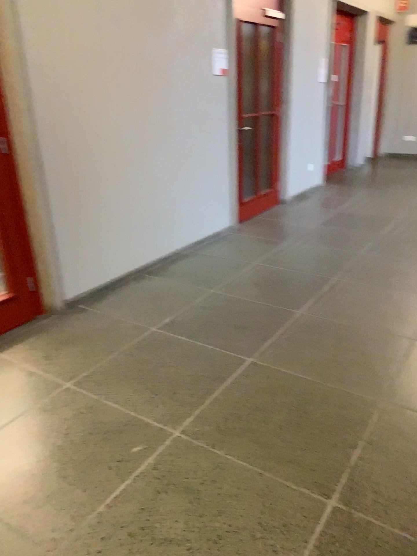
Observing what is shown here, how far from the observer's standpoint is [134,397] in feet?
7.30

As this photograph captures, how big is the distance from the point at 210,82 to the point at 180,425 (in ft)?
11.1

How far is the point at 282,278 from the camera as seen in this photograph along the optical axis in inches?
140

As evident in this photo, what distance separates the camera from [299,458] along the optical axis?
1.82 metres

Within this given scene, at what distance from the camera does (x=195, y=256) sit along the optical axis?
4.11m

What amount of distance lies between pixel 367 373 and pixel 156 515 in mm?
1282

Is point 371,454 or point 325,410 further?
point 325,410

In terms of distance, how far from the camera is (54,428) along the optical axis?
203 centimetres

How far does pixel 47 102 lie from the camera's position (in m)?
2.85

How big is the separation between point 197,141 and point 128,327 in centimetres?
217

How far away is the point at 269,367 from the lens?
7.98ft

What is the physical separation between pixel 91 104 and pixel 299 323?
2022mm

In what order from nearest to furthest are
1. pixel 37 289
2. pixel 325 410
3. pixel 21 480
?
1. pixel 21 480
2. pixel 325 410
3. pixel 37 289

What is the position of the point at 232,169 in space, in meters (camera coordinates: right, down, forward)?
(0.27, -1.10, 4.93)

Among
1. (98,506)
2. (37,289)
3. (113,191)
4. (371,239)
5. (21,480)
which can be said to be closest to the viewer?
(98,506)

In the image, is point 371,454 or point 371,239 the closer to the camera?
point 371,454

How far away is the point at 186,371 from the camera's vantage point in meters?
2.42

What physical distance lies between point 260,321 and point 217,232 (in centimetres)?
199

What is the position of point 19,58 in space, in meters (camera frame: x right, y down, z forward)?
(-1.07, -1.22, 2.63)

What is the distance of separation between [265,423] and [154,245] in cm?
227

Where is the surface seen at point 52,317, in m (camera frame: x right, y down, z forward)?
(-1.03, 0.30, 3.05)

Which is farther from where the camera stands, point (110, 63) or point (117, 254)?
point (117, 254)

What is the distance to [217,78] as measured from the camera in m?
4.41
